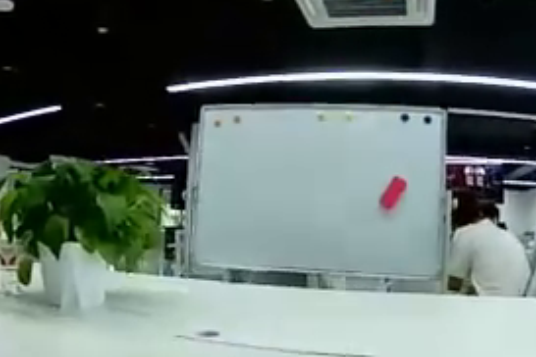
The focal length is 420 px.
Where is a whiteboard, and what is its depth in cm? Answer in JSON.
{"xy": [317, 193], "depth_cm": 143.4}
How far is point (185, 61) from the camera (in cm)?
383.6
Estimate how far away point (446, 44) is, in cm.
332.0
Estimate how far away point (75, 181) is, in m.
0.664
